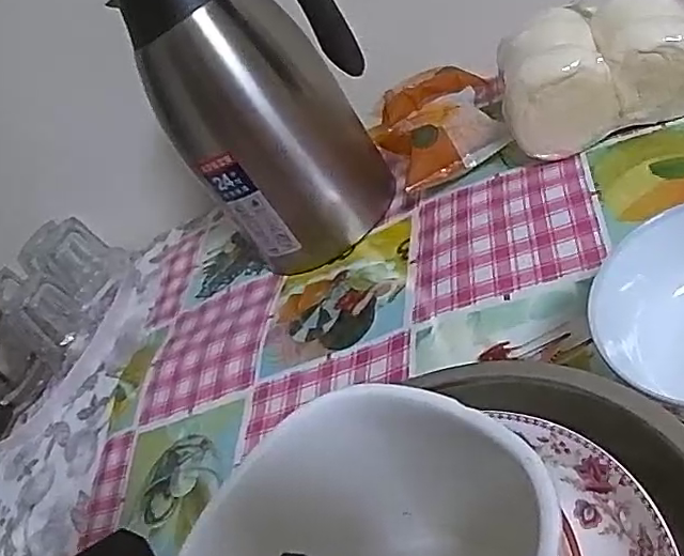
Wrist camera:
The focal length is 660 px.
The camera's distance to pixel x=486, y=426 comes out to 6.0 in.
The camera's distance to the orange packet at x=428, y=130 comes out to 18.5 in.
The camera sees the tilted white bowl at x=406, y=547 at a depth of 7.8 in.
A string stretched from the tilted white bowl at x=406, y=547 to pixel x=307, y=428 would measure 2.0 in.
Of the pair pixel x=307, y=428 and pixel x=315, y=205, the one farther out is pixel x=315, y=205.
